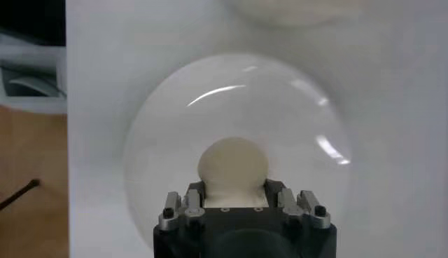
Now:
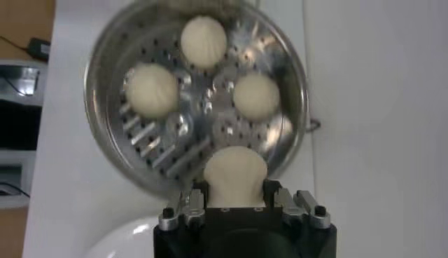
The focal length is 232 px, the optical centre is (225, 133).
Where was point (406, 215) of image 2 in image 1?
out of view
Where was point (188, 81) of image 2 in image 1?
out of view
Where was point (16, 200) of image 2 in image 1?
[54, 104]
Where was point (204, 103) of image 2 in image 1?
out of view
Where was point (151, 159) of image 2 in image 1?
out of view
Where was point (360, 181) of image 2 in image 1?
out of view
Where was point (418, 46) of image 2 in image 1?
out of view
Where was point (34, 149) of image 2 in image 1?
[66, 46]
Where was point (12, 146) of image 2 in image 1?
[42, 39]
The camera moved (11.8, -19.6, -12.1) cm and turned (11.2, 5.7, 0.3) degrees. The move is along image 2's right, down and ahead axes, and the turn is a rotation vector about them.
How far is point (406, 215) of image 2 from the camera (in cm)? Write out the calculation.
Same point in image 1: out of view, so can't triangulate
Depth ≈ 57.8 cm
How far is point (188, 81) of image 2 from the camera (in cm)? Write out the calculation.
Same point in image 1: out of view, so can't triangulate
Depth ≈ 37.2 cm
